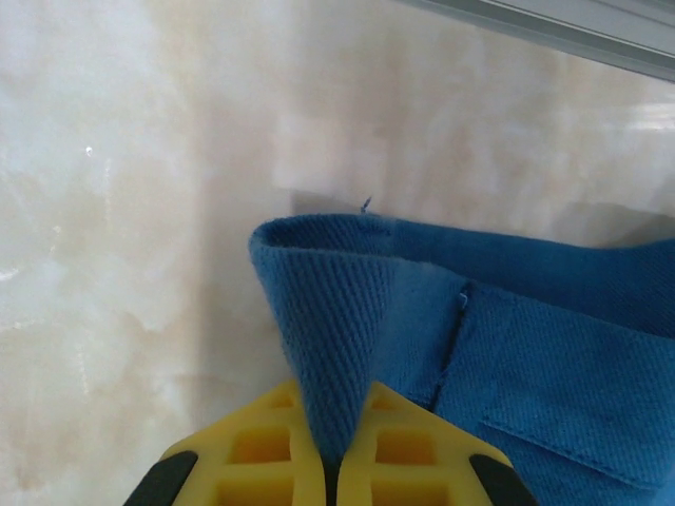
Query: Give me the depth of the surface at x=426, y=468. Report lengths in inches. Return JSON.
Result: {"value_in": 2.4}
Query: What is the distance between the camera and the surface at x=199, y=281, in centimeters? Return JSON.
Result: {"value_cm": 10.2}
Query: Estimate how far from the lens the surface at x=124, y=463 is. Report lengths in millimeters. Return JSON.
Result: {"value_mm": 107}
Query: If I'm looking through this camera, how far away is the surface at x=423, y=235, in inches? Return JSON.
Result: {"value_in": 4.8}
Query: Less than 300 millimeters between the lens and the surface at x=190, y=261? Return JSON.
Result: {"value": true}
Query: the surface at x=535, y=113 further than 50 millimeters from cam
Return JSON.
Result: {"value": true}
